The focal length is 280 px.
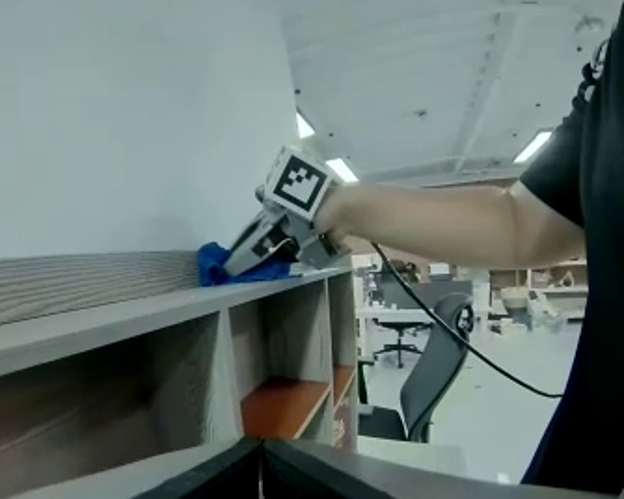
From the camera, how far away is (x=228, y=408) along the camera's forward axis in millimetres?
221

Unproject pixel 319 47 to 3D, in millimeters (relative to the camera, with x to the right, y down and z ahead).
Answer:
(95, -1376, 1788)

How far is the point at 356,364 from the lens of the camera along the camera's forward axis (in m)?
0.746

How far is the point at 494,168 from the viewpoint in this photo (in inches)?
170.17

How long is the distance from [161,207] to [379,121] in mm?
3472

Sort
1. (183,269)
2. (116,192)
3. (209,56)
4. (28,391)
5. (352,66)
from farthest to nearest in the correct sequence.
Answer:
(352,66) > (209,56) > (183,269) > (116,192) > (28,391)

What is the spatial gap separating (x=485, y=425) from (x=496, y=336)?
8.076 feet

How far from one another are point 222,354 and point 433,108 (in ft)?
11.817

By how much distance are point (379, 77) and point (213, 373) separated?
114.11 inches

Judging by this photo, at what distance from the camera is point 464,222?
35.6cm

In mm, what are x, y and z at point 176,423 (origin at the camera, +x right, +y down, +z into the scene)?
(-141, 184, 238)

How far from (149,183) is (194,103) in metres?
0.188

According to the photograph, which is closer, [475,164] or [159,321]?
[159,321]

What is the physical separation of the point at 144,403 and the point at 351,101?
124.84 inches

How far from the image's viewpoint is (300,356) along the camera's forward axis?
522 mm

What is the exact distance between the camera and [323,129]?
3.405 m

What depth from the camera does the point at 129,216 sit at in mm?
286

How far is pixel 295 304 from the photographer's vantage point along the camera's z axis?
0.528 metres

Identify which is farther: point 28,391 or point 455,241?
point 455,241

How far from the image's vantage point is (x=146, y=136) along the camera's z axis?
0.321 meters

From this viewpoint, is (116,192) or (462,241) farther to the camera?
(462,241)

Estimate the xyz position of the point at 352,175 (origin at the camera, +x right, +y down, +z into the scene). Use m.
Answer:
(0.609, -1.083, 4.226)

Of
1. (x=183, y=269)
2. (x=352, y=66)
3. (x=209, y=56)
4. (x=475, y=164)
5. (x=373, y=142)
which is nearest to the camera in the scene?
(x=183, y=269)
